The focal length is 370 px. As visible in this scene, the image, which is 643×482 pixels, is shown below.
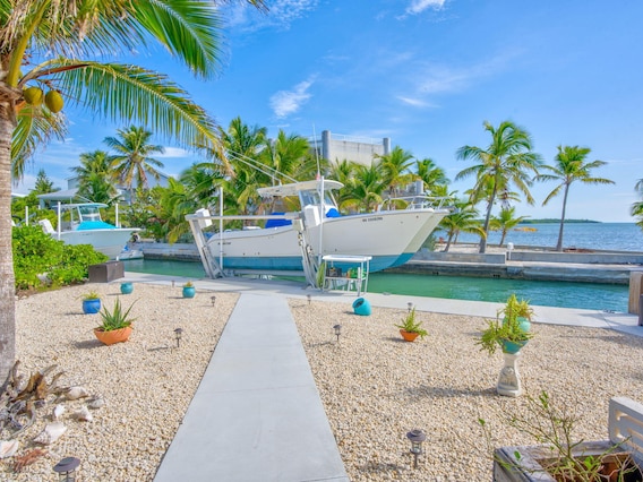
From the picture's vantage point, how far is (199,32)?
3.60 meters

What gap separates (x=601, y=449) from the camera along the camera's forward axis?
1.85 metres

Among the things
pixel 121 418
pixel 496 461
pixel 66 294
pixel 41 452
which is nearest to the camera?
pixel 496 461

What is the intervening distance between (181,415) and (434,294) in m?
11.4

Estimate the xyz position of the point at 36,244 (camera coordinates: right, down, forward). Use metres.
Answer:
(-7.95, 0.11, 10.34)

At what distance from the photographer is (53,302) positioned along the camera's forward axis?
833 cm

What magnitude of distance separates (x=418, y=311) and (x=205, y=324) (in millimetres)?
4181

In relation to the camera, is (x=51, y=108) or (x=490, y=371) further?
(x=490, y=371)

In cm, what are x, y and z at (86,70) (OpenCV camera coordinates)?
(-224, -162, 353)

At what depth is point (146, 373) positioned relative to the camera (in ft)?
13.9

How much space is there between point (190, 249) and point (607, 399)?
79.4ft

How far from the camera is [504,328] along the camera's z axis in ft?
12.3

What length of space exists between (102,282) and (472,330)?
34.6ft

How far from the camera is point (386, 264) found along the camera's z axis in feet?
40.8

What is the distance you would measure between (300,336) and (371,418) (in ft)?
8.59

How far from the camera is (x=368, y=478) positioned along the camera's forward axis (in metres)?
2.45

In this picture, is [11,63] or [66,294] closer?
[11,63]

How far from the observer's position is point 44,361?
4683mm

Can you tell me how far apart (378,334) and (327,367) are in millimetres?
1682

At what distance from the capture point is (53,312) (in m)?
7.36

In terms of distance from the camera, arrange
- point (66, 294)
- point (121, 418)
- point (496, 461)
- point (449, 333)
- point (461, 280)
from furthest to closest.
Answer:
point (461, 280)
point (66, 294)
point (449, 333)
point (121, 418)
point (496, 461)

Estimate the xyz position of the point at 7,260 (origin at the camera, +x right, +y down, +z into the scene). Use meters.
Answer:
(-2.43, 0.15, 2.86)
